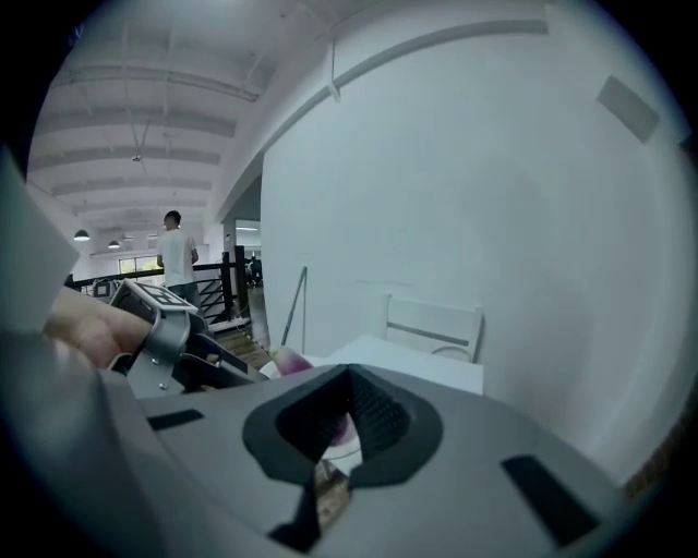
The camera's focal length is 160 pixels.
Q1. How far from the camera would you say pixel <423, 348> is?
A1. 0.551 meters

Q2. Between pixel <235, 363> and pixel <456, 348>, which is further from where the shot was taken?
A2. pixel <456, 348>

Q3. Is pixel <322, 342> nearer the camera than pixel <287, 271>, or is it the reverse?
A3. pixel <322, 342>

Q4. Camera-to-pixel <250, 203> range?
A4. 2.793 meters

